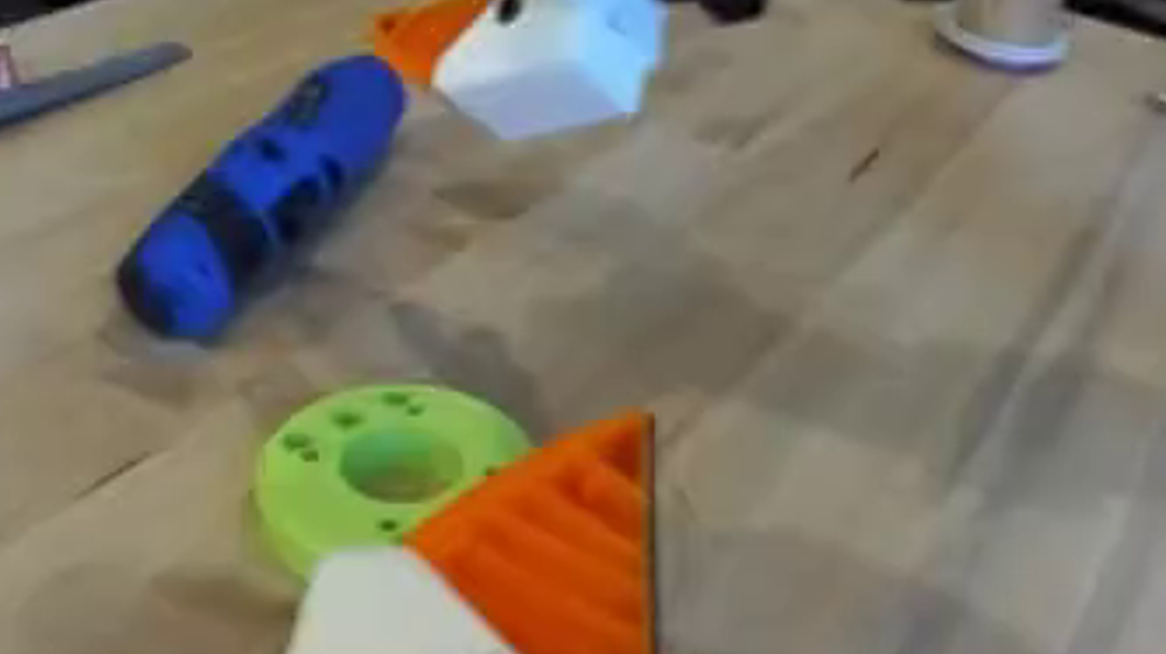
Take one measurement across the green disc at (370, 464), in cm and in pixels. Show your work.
Physical size ≈ 8.4 cm
Endpoints: (259, 520), (488, 405)
Size in pixels = sqrt((488 - 259)^2 + (520 - 405)^2) = 256 px
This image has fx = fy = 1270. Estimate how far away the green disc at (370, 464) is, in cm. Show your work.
Depth = focal length * physical size / size in pixels = 1270 * 8.4 / 256 = 41.7 cm
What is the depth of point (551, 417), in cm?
45.8
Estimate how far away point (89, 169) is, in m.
0.56
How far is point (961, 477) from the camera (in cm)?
45.9
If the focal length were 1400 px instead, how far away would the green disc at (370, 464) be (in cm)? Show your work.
Depth = focal length * physical size / size in pixels = 1400 * 8.4 / 256 = 45.9 cm
